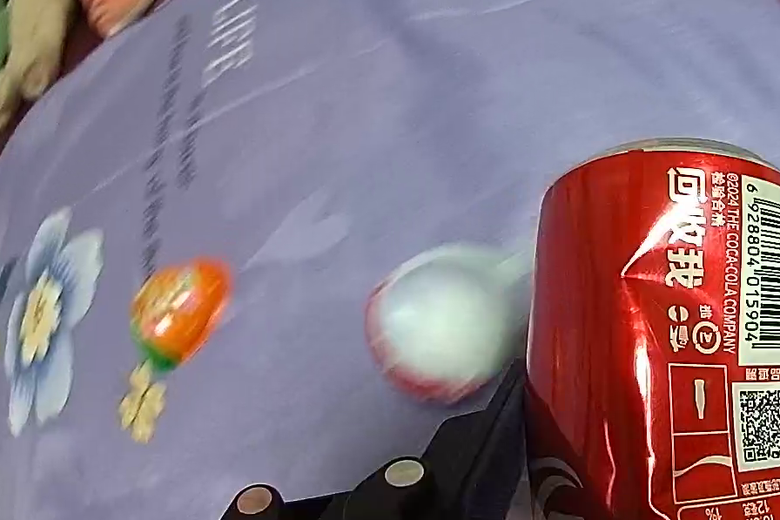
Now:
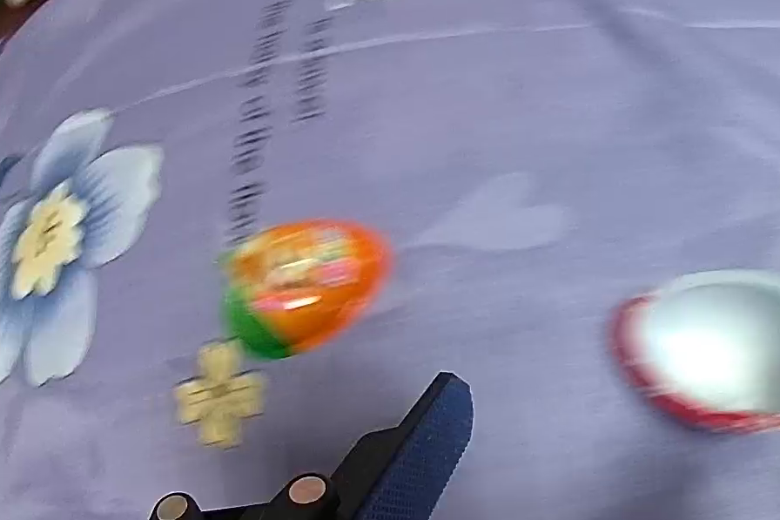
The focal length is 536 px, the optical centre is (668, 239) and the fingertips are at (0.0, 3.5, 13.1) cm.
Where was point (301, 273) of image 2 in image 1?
[166, 305]
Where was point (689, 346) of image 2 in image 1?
[413, 322]
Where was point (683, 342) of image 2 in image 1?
[408, 320]
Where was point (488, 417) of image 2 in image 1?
[290, 397]
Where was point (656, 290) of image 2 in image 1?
[394, 275]
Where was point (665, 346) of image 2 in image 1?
[393, 324]
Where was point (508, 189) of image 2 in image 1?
[311, 206]
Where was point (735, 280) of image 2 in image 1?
[442, 257]
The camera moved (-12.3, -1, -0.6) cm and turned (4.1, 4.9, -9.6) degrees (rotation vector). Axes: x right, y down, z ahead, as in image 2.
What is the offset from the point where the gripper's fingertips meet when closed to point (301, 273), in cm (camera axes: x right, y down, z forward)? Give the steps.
Same point in image 1: (166, 305)
Lens distortion: too large to triangulate
Estimated depth ~ 14.9 cm
Right of the camera ~ -12.3 cm
Down from the camera ~ 1.2 cm
From the fingertips = (right, down, depth) - fingertips = (-12.3, 1.2, 14.9) - (0.0, 3.5, 13.1) = (-12.3, -2.3, 1.8) cm
Would closing now pinch that exact spot? no
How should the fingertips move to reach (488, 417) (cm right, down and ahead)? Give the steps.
Same point in image 1: (290, 397)
Lens distortion: too large to triangulate
Estimated depth ~ 16.4 cm
Right of the camera ~ -6.0 cm
Down from the camera ~ 5.9 cm
From the fingertips = (right, down, depth) - fingertips = (-6.0, 5.9, 16.4) - (0.0, 3.5, 13.1) = (-6.0, 2.4, 3.3) cm
Would closing now pinch that exact spot? no
